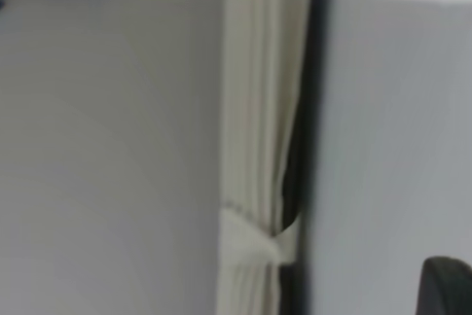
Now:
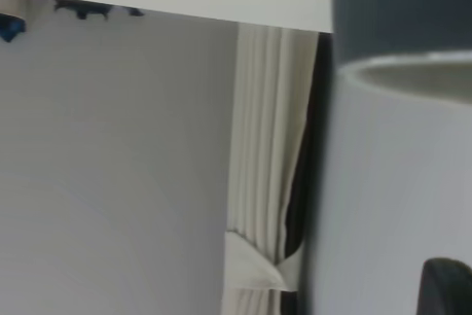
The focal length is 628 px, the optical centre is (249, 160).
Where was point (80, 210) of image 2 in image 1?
[69, 191]
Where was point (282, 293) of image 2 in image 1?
[279, 266]
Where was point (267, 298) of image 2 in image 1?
[265, 272]
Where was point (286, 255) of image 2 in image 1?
[283, 227]
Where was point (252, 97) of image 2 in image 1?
[242, 68]
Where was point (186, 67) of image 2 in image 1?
[172, 40]
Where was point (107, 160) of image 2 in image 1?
[94, 138]
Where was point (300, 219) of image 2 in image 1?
[296, 192]
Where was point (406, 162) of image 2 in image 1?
[407, 125]
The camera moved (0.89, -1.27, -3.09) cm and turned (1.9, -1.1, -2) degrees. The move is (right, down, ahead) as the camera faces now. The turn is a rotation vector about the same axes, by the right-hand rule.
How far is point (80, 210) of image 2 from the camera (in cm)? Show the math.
Same point in image 1: (69, 191)
Lens distortion: small
Without the rotation = (69, 191) rotated by (-1.9, 1.1, 2) degrees = (80, 206)
Parallax in y = 206 - 210 = -4 px, too small to triangulate
Estimated depth ≈ 139.2 cm
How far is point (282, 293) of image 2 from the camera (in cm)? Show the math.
Same point in image 1: (279, 266)
Lens distortion: small
Without the rotation = (279, 266) rotated by (-1.9, 1.1, 2) degrees = (287, 289)
Parallax in x = 287 - 282 = 5 px, too small to triangulate
Estimated depth ≈ 119.8 cm
